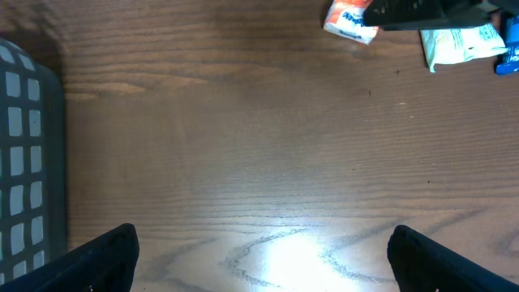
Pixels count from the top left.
Centering the claw on the packet near 452,45 means moving it 0.199 m to the right and 0.047 m up.
From the viewpoint of this photo, the snack bag near 345,21 is 0.268 m away.
For the TCP to aim directly at the snack bag near 345,21, the required in-plane correction is 0.085 m to the right and 0.070 m up.
The forward distance from the fingertips along the gripper's axis to the packet near 452,45 is 0.220 m.
